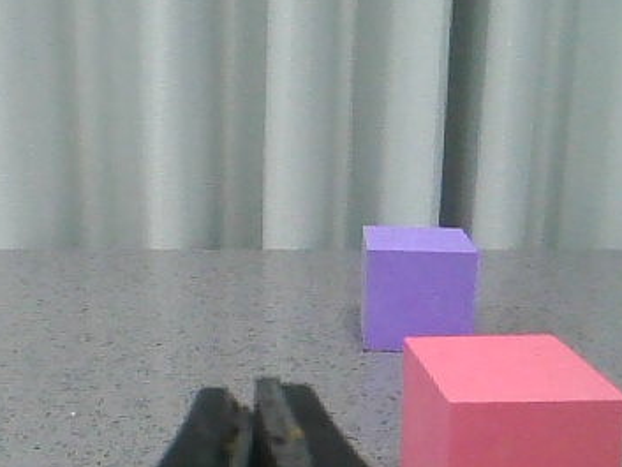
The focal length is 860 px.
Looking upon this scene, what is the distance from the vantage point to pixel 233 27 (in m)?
0.705

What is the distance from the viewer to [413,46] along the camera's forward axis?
0.697 meters

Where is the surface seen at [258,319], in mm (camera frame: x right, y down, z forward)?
(-33, 55, 544)

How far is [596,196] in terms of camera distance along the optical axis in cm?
75.1

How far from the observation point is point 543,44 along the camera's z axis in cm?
71.3

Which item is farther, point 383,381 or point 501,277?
point 501,277

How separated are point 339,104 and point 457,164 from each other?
0.372 ft

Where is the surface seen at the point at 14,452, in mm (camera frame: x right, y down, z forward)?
(-128, 95, 367)

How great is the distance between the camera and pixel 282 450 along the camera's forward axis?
93 mm

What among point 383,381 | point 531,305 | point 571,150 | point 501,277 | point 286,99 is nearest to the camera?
point 383,381

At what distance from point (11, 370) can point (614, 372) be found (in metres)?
0.322

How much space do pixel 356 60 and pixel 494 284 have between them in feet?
0.715

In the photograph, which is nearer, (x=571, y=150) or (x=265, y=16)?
(x=265, y=16)

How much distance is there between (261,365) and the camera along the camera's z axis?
0.470 m

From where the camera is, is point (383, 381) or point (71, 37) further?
point (71, 37)

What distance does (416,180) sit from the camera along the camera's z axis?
0.719 meters

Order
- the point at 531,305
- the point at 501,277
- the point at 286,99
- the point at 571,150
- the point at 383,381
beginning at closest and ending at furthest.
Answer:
the point at 383,381 < the point at 531,305 < the point at 501,277 < the point at 286,99 < the point at 571,150

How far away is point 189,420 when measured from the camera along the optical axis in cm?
10.1

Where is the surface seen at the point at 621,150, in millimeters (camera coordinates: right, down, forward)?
(254, -68, 738)

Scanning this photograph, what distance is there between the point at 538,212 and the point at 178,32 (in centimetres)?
33.4

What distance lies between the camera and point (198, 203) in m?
0.719

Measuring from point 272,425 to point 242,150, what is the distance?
635 millimetres

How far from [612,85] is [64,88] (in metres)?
0.448
